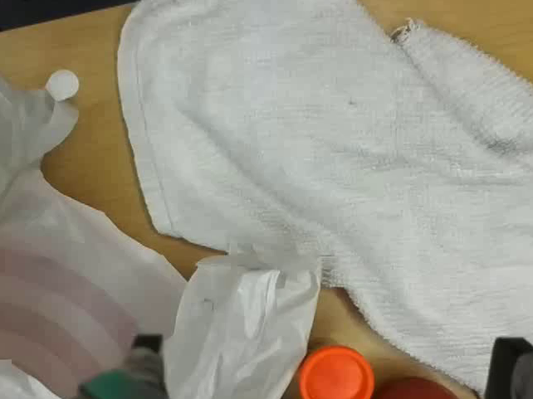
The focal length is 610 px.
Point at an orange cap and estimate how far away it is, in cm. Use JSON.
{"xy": [334, 370], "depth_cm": 43.6}
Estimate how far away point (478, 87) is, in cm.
43.6
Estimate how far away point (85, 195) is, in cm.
46.0
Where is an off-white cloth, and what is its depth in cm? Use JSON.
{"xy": [356, 146], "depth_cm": 44.7}
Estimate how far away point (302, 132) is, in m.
0.448
